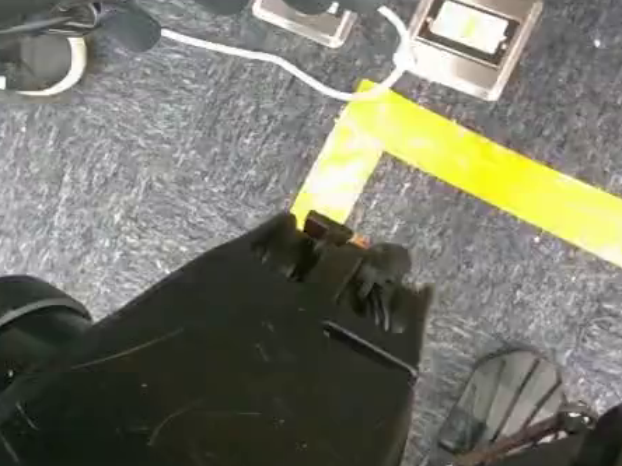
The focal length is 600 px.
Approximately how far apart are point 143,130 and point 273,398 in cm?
68.1

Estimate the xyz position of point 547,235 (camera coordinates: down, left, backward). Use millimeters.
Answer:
(4, -261, -698)

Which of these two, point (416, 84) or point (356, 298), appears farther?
point (416, 84)

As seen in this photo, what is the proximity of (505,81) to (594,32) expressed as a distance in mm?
104

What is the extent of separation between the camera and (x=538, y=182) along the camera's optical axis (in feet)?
2.30

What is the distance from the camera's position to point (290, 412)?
185 mm

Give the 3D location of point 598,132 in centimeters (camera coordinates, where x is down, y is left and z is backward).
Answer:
(-11.0, -31.1, -68.7)

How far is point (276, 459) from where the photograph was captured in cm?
16.7

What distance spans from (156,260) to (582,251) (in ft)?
1.69

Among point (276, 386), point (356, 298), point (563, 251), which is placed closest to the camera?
point (276, 386)

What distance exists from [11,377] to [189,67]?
2.244 ft

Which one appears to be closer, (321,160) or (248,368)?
(248,368)

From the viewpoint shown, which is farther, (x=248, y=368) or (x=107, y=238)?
(x=107, y=238)

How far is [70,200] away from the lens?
0.82 metres

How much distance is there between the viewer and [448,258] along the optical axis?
2.365ft

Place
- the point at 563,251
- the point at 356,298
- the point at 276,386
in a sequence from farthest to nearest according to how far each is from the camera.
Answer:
the point at 563,251 > the point at 356,298 > the point at 276,386

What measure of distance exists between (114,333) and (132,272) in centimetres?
63.9

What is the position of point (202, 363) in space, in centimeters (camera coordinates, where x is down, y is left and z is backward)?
(4.1, 3.5, -18.6)

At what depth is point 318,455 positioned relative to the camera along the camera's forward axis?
6.88 inches

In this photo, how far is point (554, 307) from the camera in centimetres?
69.8

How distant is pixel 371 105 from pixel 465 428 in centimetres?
39.5

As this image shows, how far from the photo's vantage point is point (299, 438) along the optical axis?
177 mm

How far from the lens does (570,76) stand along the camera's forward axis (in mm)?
694
